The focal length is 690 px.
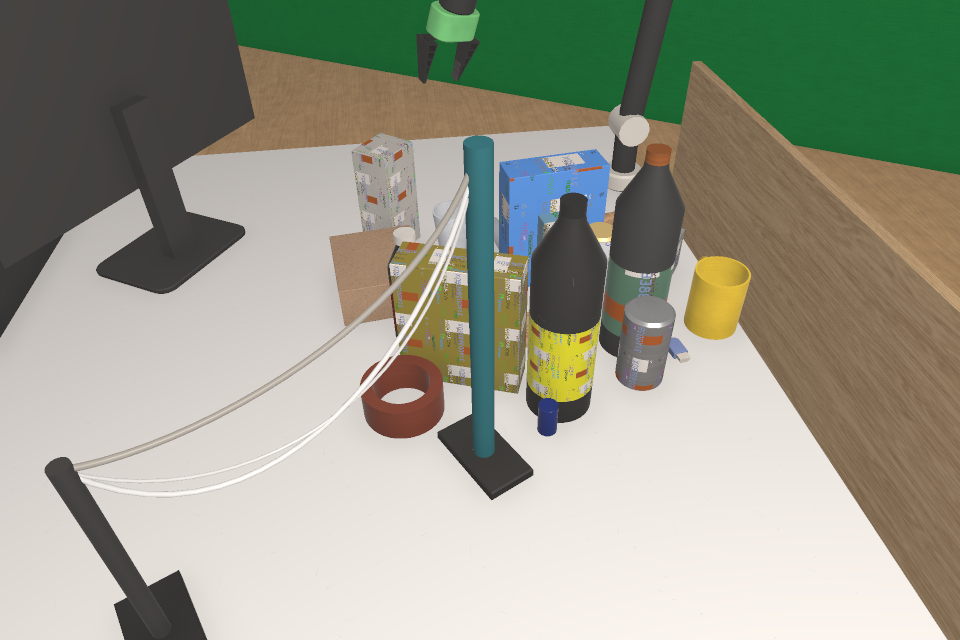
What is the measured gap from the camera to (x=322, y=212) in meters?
1.345

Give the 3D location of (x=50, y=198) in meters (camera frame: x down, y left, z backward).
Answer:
(-0.175, 0.619, -0.997)

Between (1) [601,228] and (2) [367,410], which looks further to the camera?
(1) [601,228]

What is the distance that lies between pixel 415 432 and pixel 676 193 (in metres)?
0.450

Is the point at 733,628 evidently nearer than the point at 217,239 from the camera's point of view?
Yes

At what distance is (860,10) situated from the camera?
2.689 meters

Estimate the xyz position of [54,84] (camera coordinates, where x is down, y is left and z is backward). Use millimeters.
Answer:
(-327, 591, -961)

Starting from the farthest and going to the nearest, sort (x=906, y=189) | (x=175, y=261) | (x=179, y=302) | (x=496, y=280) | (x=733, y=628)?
(x=906, y=189) → (x=175, y=261) → (x=179, y=302) → (x=496, y=280) → (x=733, y=628)

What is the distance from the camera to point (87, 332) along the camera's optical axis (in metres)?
1.076

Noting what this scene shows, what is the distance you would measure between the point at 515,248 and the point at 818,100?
245.0cm

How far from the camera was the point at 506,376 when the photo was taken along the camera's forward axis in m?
0.942

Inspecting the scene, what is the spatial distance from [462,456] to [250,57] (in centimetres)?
389.9

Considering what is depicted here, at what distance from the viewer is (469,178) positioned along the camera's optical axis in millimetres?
614

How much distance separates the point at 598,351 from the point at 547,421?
18.8cm

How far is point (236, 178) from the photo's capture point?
1.457m

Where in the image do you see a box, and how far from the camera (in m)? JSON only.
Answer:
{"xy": [386, 183], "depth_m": 1.127}

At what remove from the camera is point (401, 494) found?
83.3cm

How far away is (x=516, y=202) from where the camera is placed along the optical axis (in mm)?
1040
